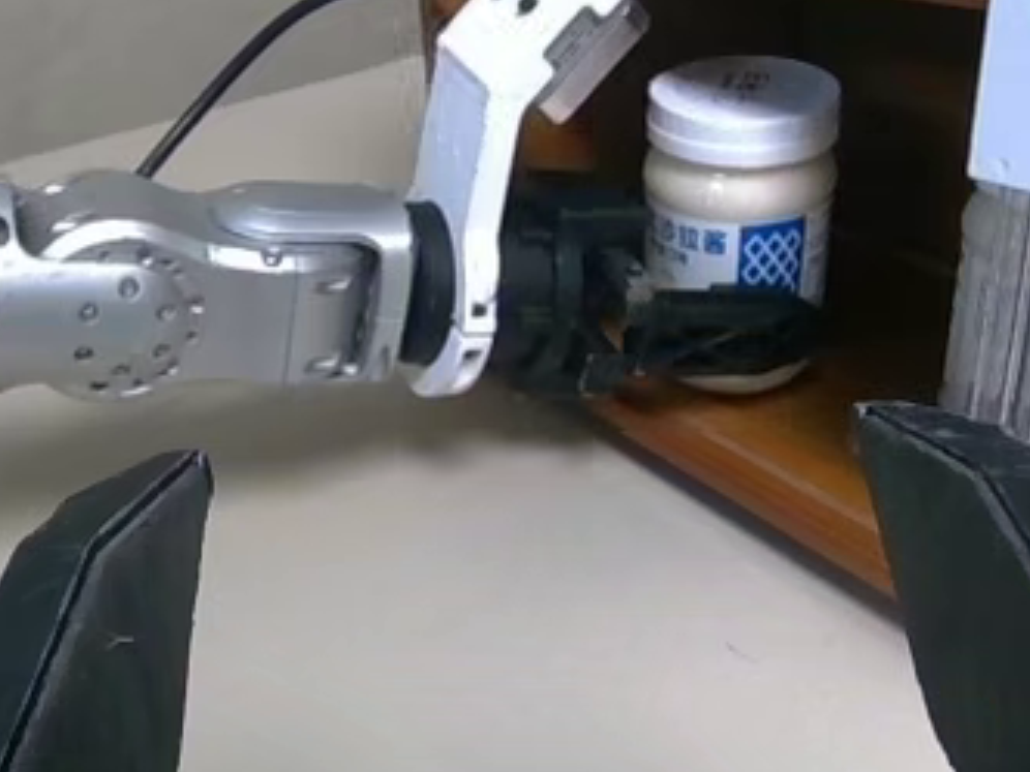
Input: So how far away from us is the round white plastic bottle at x=743, y=125 in this picture?
a) 4.8 inches b) 2.9 inches c) 13.1 inches d) 7.9 inches
Output: c)
Input: Give me the width of the round white plastic bottle at x=743, y=125, please.
a) 4.1 inches b) 2.2 inches
Output: b)
